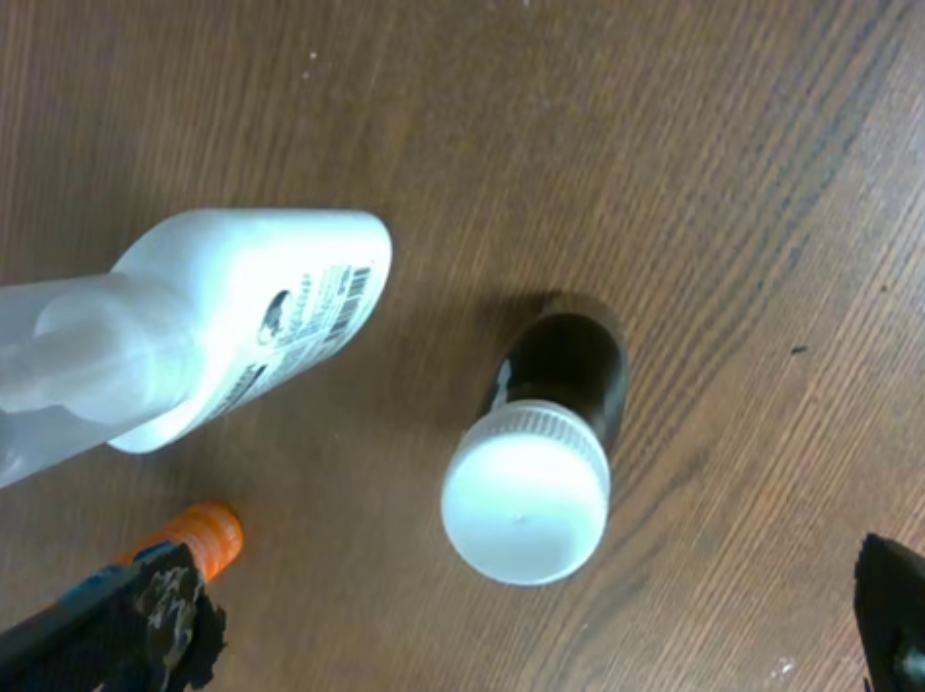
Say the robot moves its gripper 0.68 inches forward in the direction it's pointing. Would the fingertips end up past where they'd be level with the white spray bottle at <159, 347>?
no
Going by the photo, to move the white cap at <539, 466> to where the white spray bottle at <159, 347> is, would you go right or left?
left
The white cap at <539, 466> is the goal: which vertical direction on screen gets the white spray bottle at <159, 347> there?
down
